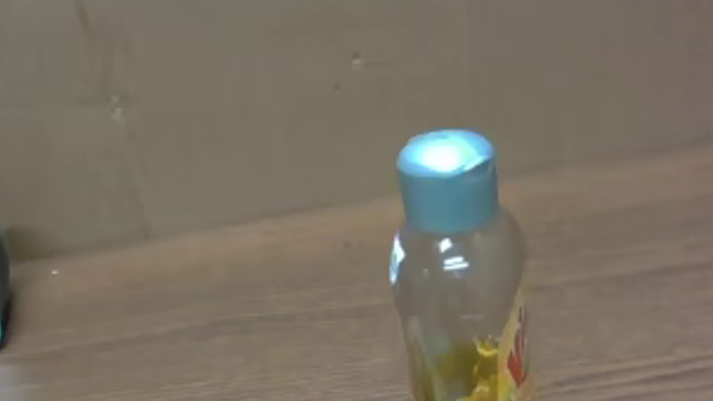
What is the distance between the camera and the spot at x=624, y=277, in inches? Depth: 18.6in.
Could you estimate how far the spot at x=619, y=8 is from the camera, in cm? Approximately 58.4cm.
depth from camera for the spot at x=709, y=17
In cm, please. I'd say 59.0cm.
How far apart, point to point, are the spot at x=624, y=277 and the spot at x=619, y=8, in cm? The distance is about 21.2cm.
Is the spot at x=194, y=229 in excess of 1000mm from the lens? No
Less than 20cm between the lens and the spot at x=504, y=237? No
